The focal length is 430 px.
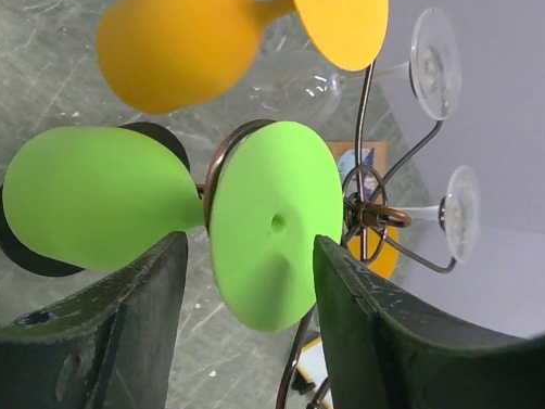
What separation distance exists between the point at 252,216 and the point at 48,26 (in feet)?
1.22

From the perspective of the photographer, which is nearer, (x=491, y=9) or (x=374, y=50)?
(x=374, y=50)

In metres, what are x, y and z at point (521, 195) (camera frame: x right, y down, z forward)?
(0.530, -0.019, 0.921)

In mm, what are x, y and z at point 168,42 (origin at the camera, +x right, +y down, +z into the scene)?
(-58, -90, 231)

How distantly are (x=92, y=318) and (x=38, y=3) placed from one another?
0.42 m

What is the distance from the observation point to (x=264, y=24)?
8.95 inches

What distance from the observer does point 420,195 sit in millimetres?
1062

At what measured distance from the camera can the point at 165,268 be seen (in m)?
0.12

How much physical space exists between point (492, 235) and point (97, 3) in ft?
3.19

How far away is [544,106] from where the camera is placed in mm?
726

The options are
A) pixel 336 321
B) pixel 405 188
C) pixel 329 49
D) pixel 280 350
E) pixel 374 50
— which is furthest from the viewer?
pixel 405 188

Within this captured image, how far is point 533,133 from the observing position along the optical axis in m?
0.78

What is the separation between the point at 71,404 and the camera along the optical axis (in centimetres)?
6.7

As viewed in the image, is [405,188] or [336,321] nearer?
[336,321]

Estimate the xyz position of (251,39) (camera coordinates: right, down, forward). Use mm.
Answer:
(-12, -92, 233)

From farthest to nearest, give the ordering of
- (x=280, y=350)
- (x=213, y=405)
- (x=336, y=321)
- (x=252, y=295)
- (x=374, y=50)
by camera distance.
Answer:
(x=280, y=350) → (x=213, y=405) → (x=374, y=50) → (x=252, y=295) → (x=336, y=321)

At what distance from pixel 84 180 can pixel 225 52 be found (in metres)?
0.10

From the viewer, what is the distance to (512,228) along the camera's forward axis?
3.340 feet

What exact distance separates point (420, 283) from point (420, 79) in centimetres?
87.5

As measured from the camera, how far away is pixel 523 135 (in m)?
0.79

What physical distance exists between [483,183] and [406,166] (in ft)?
0.55

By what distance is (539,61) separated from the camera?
667 mm
